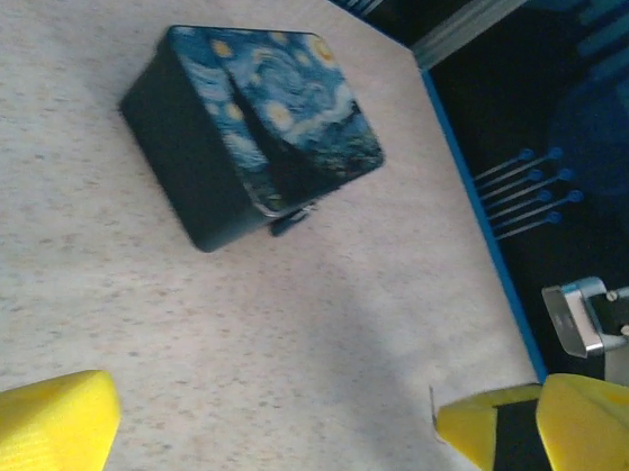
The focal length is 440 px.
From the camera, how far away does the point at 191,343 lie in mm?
274

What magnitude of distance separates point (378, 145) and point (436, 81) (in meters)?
0.51

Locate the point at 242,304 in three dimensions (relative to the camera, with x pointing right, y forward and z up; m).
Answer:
(-0.051, 0.312, -0.049)

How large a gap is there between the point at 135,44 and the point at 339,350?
11.35 inches

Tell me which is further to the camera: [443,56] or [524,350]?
[443,56]

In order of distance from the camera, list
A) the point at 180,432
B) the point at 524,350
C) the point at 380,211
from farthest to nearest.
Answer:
the point at 524,350
the point at 380,211
the point at 180,432

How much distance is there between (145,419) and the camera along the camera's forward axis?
23.8 cm

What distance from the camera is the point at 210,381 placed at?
27.3 cm

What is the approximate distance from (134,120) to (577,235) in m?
0.64

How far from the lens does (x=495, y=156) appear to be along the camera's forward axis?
73.9cm

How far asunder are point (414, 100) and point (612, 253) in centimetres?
36.9

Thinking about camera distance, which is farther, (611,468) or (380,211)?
(380,211)

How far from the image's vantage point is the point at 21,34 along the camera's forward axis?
0.887ft

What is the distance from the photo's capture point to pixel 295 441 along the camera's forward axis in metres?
0.30

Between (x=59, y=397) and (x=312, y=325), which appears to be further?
(x=312, y=325)

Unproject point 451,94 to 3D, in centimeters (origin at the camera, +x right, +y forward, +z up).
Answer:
(25.1, 79.5, 25.7)

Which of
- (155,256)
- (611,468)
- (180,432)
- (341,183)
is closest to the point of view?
(611,468)

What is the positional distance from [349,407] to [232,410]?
0.360ft

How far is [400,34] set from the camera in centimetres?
76.5

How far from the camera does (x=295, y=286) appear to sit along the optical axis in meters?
0.35

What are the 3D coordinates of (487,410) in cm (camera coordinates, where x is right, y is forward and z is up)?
(9.4, 23.5, -9.5)

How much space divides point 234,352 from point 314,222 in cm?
15.2

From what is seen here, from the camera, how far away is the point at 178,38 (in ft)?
0.83
